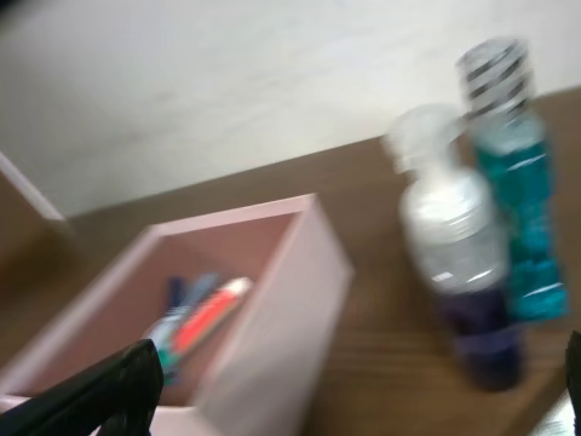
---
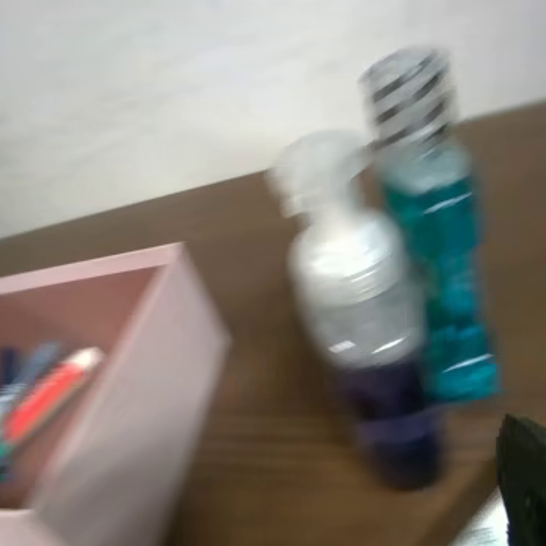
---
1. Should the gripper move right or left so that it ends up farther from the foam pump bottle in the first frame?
Left.
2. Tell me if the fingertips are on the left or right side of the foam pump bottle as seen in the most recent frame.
Left.
